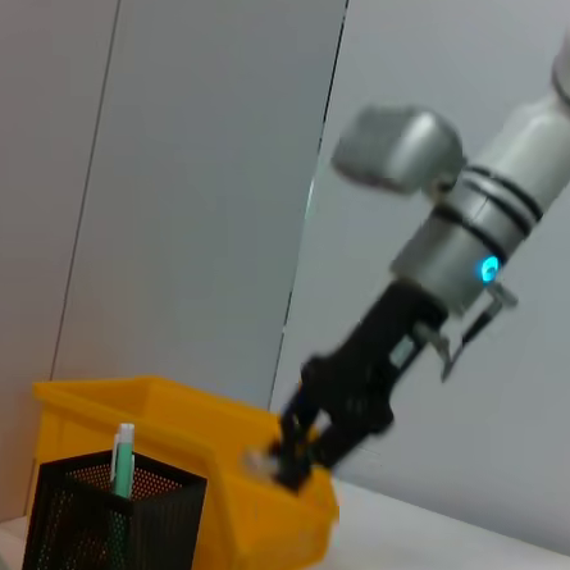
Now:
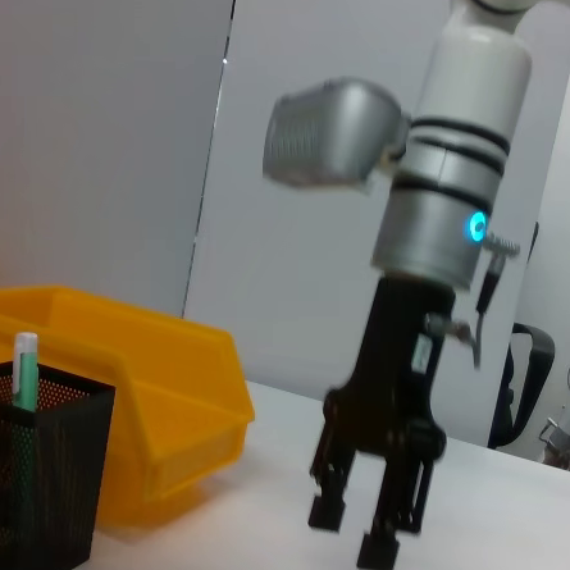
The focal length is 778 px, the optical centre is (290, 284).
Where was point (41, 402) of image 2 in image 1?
[136, 491]
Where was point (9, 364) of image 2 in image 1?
[108, 453]
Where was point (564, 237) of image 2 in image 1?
out of view
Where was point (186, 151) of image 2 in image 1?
[277, 250]
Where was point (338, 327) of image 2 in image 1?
[424, 426]
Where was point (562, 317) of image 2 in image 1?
out of view
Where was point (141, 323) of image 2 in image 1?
[231, 416]
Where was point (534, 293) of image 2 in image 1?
out of view
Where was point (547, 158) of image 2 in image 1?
out of view
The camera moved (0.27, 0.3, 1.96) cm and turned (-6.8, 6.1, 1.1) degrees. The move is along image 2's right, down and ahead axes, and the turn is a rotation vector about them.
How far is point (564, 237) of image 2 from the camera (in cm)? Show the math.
Match in image 1: out of view, so can't triangulate
Depth by eye ≈ 247.9 cm
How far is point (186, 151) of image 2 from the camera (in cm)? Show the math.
Match in image 1: (277, 250)
Lens distortion: small
Corrected for the turn = (277, 250) rotated by (6.8, -6.1, -1.1) degrees = (191, 157)
Shift in y = 157 − 151 = 6 px, too small to triangulate
Depth by eye ≈ 91.6 cm
